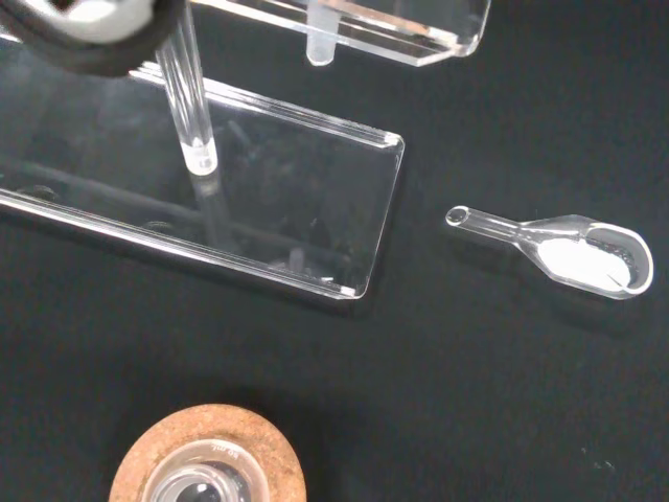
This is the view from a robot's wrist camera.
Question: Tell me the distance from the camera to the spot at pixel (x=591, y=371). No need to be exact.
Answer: Around 318 mm

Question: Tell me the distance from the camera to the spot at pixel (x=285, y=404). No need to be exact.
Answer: Around 297 mm

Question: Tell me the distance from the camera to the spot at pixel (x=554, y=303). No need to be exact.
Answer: Around 327 mm

